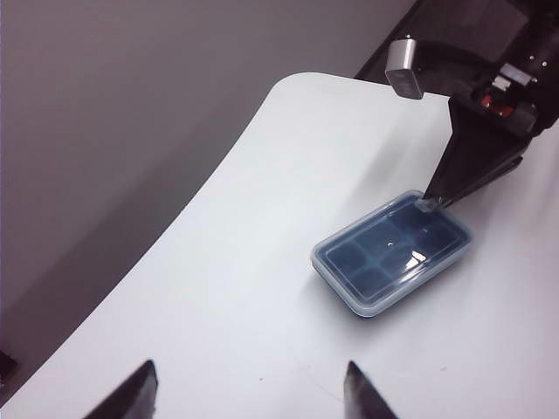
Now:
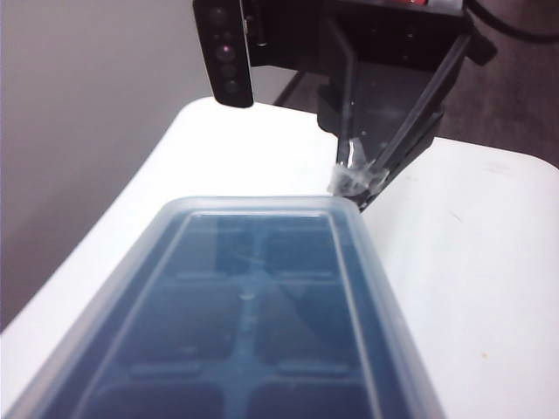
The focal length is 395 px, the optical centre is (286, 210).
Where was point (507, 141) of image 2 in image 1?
out of view
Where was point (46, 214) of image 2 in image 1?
[149, 182]
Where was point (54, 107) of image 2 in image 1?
[162, 84]
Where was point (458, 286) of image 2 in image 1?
out of view
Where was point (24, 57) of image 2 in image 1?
[140, 34]
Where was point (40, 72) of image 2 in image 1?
[153, 49]
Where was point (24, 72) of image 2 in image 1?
[139, 49]
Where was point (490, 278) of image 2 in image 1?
out of view
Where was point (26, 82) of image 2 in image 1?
[141, 58]
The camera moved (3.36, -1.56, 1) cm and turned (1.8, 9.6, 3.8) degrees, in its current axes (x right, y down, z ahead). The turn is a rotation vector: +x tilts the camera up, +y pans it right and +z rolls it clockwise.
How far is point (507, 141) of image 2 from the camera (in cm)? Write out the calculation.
Match in image 1: out of view, so can't triangulate
Depth ≈ 155.9 cm
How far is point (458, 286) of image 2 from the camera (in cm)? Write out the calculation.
Match in image 1: out of view, so can't triangulate
Depth ≈ 33.2 cm
